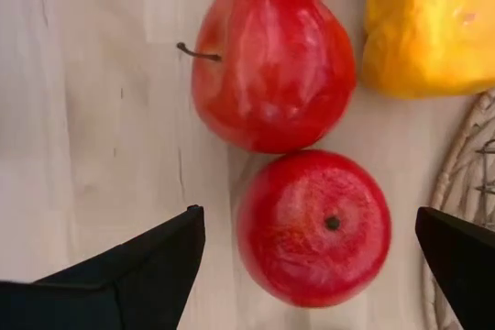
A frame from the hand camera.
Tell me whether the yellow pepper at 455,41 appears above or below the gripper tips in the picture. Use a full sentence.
In the picture, the yellow pepper at 455,41 is above the gripper tips.
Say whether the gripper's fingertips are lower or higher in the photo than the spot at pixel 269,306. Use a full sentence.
The gripper's fingertips are higher in the photo.
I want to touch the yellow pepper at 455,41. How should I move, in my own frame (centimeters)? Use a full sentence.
Measured from the fingertips in the gripper frame, the yellow pepper at 455,41 lies 6.2 cm right, 6.2 cm up and 4.3 cm forward.
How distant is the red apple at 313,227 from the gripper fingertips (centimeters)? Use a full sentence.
The gap between the jaw tips and the red apple at 313,227 is about 1.7 cm.
